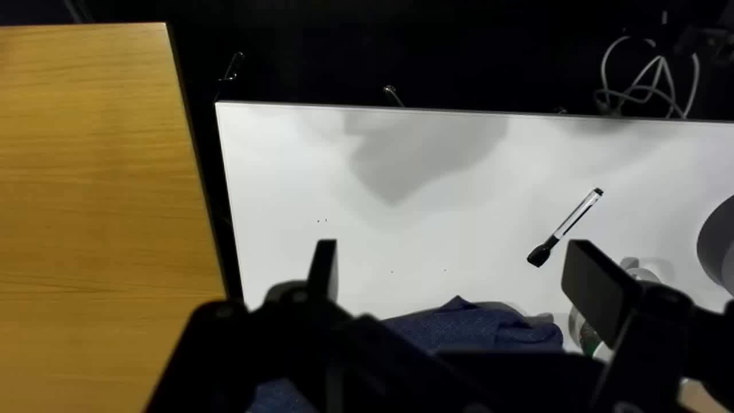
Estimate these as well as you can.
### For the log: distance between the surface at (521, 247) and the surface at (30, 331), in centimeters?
About 78.1 cm.

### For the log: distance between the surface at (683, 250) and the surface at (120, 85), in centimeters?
About 70.7 cm.

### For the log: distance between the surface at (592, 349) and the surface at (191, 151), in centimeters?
About 53.8 cm.

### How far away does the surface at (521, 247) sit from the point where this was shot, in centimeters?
It's 53.8 cm away.

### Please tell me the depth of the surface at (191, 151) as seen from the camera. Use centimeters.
52.3 cm.

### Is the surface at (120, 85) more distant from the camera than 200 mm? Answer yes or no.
Yes

